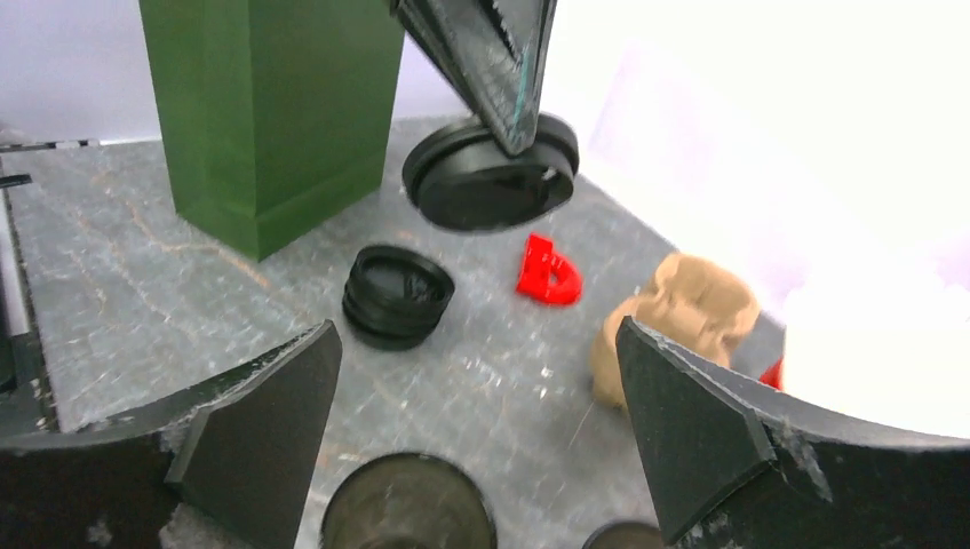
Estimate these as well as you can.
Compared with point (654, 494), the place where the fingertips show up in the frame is higher.
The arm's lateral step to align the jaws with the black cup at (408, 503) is 1.4 inches to the left.
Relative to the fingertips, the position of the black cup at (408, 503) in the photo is lower.
